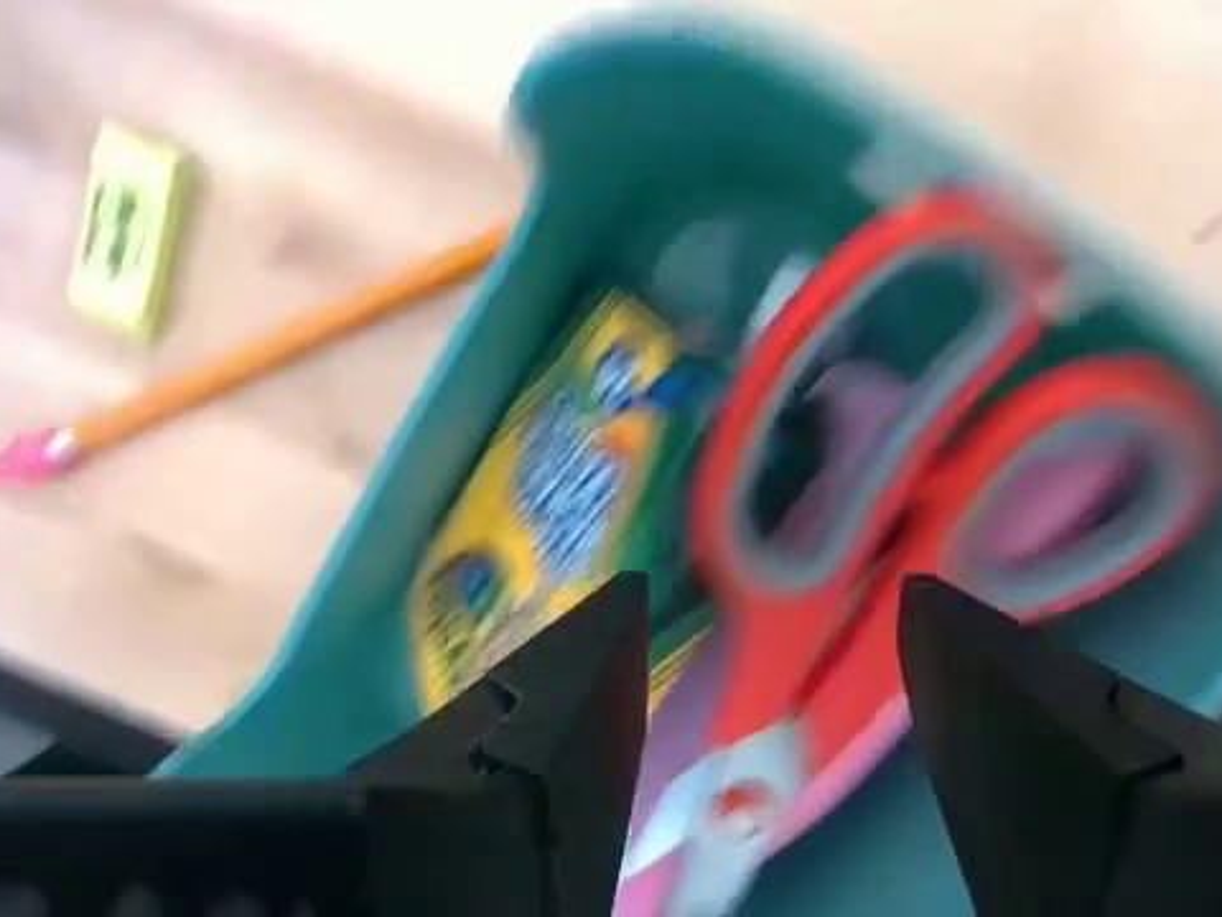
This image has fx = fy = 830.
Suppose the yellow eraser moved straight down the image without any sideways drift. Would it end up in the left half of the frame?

yes

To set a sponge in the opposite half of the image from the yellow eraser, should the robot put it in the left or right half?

right

